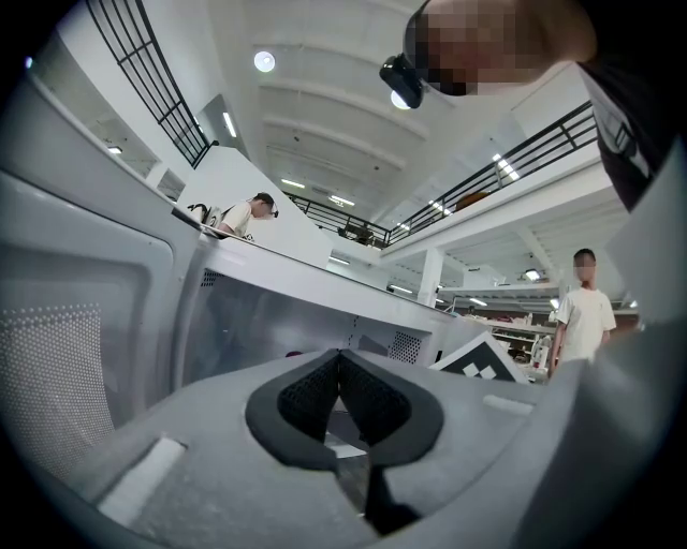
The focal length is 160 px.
Prompt: depth of the surface at (264, 332)
Reply in plain English.
Response: Around 37.2 centimeters.

Prompt: Now find how far the surface at (390, 297) is from the surface at (391, 260). Reply in plain English.
Response: 459.1 centimeters or so.

Prompt: How far would I have to move to get from the surface at (215, 295) to the surface at (383, 156) in a straight line? Reply in plain English.
Response: 606.8 centimeters

Prompt: Estimate the distance from the camera to the surface at (391, 260). Reply in plain English.
Response: Depth: 454.9 centimeters.

Prompt: The surface at (426, 260) is how far from the camera? Reply in plain English.
Response: Depth: 297.7 centimeters.

Prompt: Does the surface at (215, 295) lie farther from the camera than the surface at (424, 337)? (yes/no)
Response: no

Prompt: hey which is further back, the surface at (383, 156) or the surface at (390, 297)
Reply in plain English.
Response: the surface at (383, 156)

Prompt: Between the surface at (426, 260) and the surface at (424, 337), how far is it? Reply in plain English.
Response: They're about 318.1 centimeters apart.

